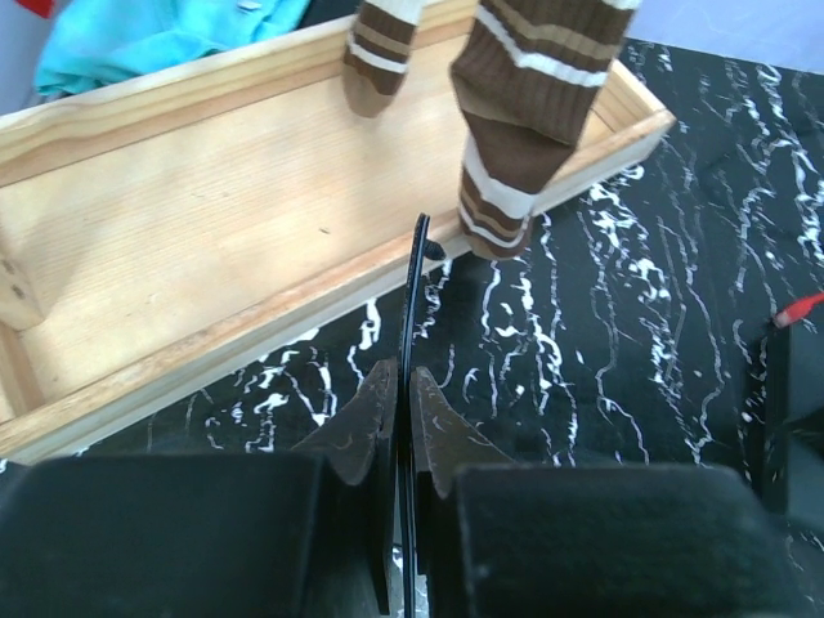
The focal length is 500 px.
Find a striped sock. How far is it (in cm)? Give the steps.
Pixel: (379, 44)
Endpoints: (347, 46), (407, 61)
Apparent size = sqrt((407 - 347)**2 + (61 - 46)**2) = 62 px
Real size ~ 5.1 cm
Depth = focal length * real size / apparent size = 500 * 5.1 / 62 = 41.1 cm
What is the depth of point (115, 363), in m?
0.340
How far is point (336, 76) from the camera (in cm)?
48.0
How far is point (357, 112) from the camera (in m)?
0.440
